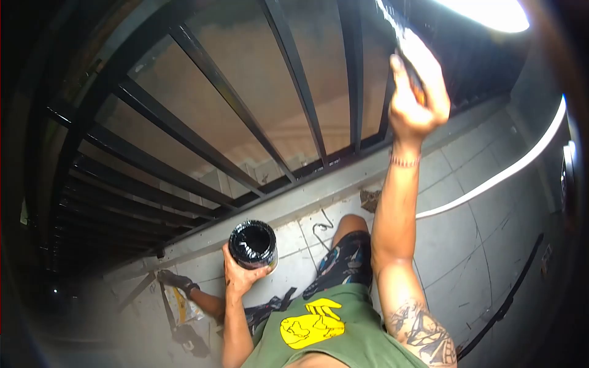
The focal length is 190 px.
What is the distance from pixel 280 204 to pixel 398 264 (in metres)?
0.512

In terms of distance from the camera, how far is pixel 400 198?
226 mm

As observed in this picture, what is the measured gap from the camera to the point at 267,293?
0.753 metres

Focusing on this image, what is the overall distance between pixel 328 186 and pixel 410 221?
45.0 centimetres

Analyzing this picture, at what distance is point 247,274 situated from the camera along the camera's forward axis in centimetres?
36.8

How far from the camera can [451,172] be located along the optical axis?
655 mm

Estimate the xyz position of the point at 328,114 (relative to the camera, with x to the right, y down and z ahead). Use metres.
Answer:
(0.296, -0.537, 1.249)

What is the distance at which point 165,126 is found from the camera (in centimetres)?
23.3

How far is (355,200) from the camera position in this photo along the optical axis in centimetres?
76.9

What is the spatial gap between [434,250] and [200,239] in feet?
3.402

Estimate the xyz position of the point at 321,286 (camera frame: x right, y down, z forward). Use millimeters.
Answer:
(104, 294, 515)

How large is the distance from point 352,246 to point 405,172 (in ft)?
1.318

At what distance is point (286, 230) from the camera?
819mm

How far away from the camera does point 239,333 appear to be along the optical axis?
0.322 m

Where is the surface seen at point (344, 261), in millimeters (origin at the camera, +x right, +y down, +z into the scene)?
(175, 220, 532)

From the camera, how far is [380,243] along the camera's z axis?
274 millimetres
